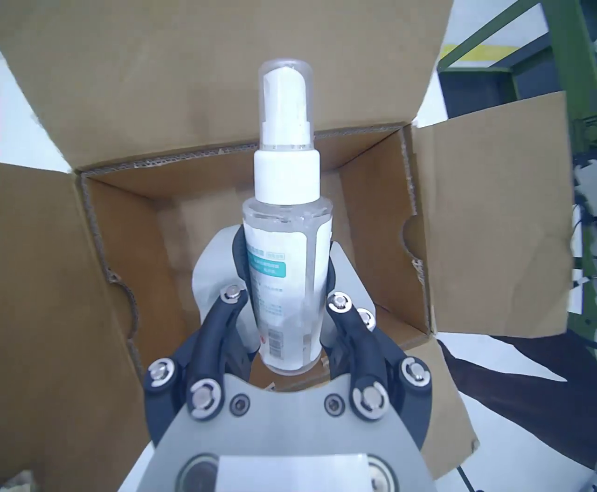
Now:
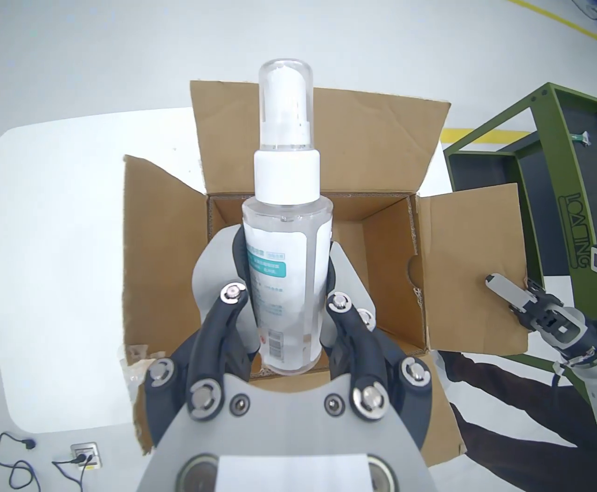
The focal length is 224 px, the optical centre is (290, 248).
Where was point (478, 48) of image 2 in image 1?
out of view
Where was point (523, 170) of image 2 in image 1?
[518, 90]
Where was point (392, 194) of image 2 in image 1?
[378, 127]
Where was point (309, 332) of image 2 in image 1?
moved
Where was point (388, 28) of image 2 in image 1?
out of view
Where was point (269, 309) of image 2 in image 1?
moved
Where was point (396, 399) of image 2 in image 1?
on the gripper
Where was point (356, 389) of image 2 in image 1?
on the gripper
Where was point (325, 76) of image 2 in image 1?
out of view
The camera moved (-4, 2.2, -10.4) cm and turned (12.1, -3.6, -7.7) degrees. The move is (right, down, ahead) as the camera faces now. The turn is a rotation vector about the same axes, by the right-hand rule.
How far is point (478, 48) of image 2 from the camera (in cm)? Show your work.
In image 1: out of view, so can't triangulate
Estimated depth ≈ 151.3 cm
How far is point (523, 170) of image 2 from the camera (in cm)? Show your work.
In image 1: (518, 90)
Lens distortion: too large to triangulate
Estimated depth ≈ 82.5 cm
